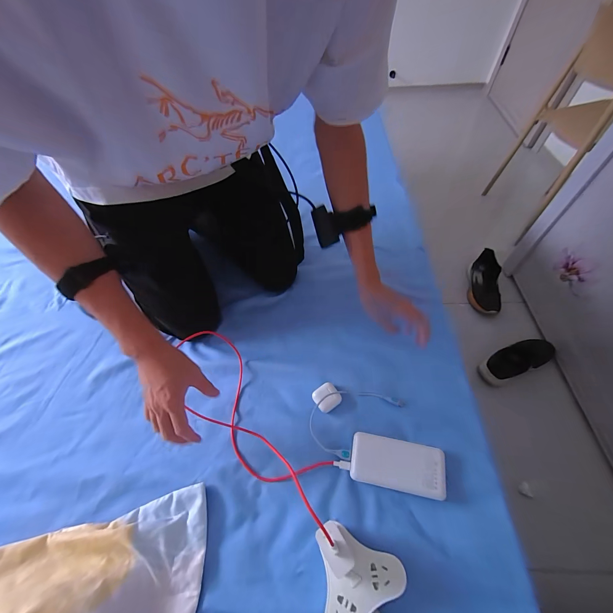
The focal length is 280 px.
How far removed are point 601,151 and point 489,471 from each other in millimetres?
977

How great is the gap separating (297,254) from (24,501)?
2.115 ft

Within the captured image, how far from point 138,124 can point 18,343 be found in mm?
640

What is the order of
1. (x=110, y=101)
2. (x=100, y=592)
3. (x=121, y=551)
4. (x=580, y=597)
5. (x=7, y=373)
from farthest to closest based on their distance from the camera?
(x=580, y=597) > (x=7, y=373) > (x=121, y=551) > (x=100, y=592) > (x=110, y=101)

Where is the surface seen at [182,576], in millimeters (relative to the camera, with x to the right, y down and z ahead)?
(-166, 362, 374)

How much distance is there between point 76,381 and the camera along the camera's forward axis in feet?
1.827

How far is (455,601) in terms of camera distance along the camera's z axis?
13.76 inches

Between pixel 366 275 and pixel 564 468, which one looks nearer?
pixel 366 275

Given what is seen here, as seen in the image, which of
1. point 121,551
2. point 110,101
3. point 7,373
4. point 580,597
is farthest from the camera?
point 580,597

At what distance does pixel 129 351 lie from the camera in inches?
15.27

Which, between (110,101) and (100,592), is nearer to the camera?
(110,101)

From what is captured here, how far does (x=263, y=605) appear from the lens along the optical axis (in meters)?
0.361

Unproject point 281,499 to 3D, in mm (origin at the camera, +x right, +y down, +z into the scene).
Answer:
(-38, 290, 420)

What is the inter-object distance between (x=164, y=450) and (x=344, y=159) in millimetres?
565

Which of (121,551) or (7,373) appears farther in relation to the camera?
(7,373)

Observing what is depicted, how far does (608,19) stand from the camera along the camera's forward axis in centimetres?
94.3

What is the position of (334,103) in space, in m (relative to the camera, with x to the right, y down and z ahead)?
(0.036, -0.261, 0.360)

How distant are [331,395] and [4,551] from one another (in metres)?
0.495

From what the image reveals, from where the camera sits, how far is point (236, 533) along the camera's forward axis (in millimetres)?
406

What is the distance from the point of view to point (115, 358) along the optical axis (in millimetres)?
581

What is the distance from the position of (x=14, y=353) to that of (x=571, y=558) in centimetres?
158.7

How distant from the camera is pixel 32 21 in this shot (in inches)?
6.10

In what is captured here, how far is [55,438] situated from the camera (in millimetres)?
495
